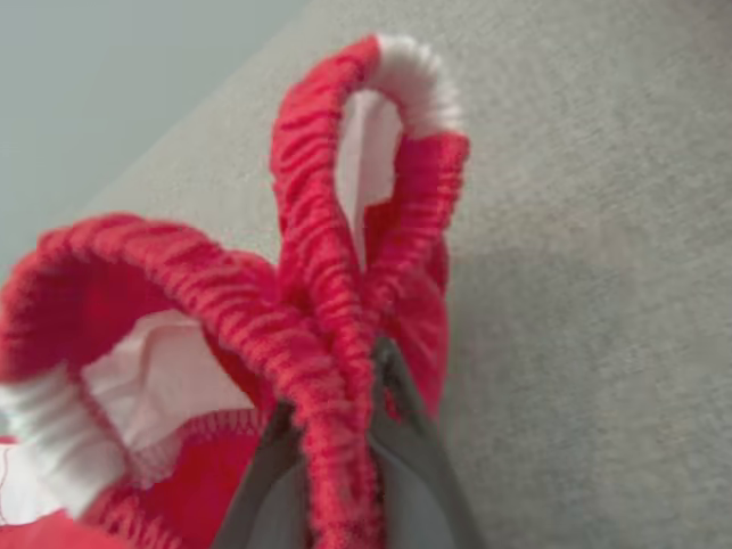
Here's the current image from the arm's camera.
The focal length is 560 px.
the depth at the point at (477, 48)?
[A] 18.9 inches
[B] 9.1 inches
B
Estimate depth: the point at (615, 201).
[A] 6.3 inches
[B] 13.1 inches
A
Determine whether the point at (641, 293) or the point at (381, 16) is closer to the camera.
[A] the point at (641, 293)
[B] the point at (381, 16)
A
How far from the point at (641, 293) is the point at (2, 64)?
[A] 51.6 inches
[B] 32.5 inches
B
How far away does the point at (663, 269) sit from the point where this was shot?
[A] 23.4 inches
[B] 14.5 inches
[C] 5.6 inches
[D] 9.1 inches
C
From where this photo was taken, how far away is the point at (2, 64)?
[A] 27.8 inches
[B] 52.4 inches
A
depth of the point at (701, 287)
[A] 5.3 inches
[B] 10.5 inches
A
Please give distance of the point at (701, 287) from the point at (663, 269).
[A] 0.9 inches
[B] 4.2 inches
[C] 0.4 inches
[D] 1.9 inches
C
